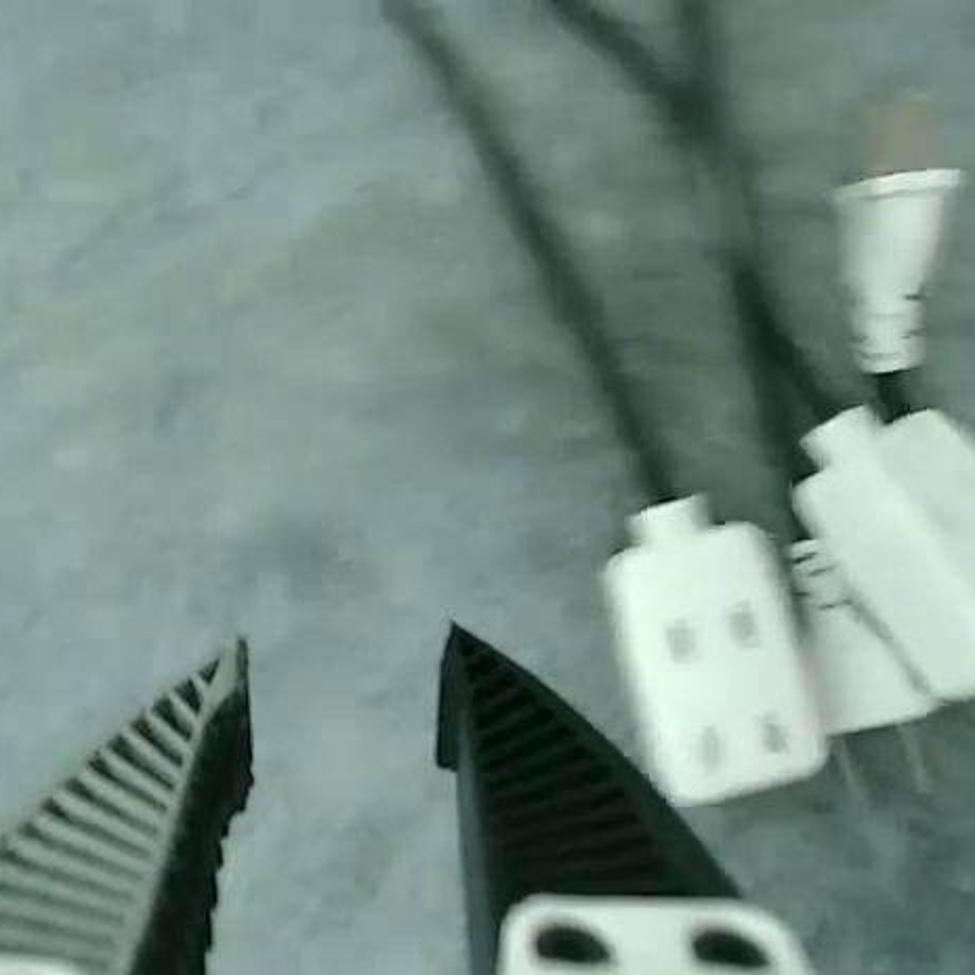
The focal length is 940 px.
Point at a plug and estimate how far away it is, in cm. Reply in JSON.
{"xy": [717, 673], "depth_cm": 19.1}
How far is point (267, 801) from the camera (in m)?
0.224
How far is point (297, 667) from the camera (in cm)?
22.4
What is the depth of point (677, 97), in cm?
20.9
